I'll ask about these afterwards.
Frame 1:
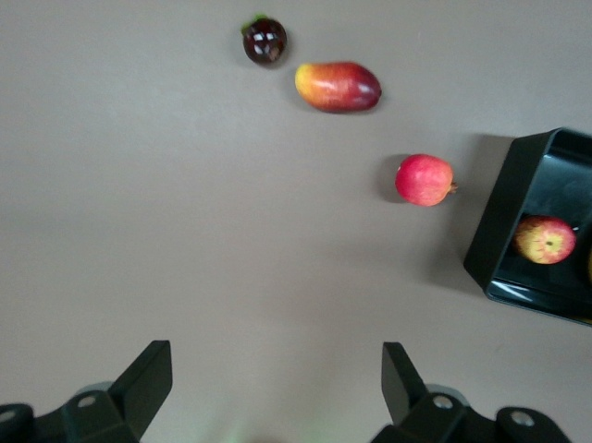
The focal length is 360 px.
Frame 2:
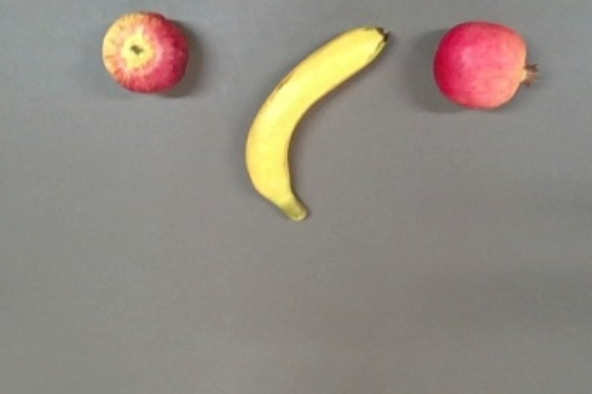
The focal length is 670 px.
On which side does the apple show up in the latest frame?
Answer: Left
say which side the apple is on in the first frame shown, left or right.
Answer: Right
